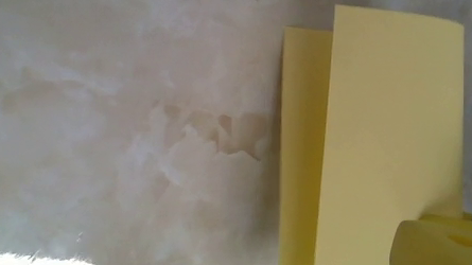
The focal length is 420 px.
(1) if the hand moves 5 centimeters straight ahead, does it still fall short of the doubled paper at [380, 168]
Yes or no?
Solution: Yes.
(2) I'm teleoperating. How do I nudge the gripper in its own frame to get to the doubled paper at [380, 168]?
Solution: 9.5 centimeters right, 5.3 centimeters down, 9.6 centimeters forward.
